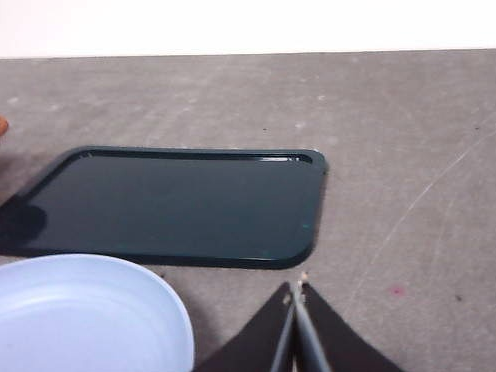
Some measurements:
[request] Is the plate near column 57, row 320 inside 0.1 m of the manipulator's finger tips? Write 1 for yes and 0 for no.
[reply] 0
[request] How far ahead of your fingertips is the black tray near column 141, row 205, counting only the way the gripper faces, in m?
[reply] 0.247 m
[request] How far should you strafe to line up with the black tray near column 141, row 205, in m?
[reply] left 0.128 m
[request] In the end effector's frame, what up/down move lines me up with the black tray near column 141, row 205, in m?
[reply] down 0.063 m
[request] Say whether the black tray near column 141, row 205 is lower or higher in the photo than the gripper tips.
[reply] higher
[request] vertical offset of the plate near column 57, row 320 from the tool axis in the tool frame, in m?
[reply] down 0.100 m
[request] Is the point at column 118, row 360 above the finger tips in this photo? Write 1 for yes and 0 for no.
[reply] 0
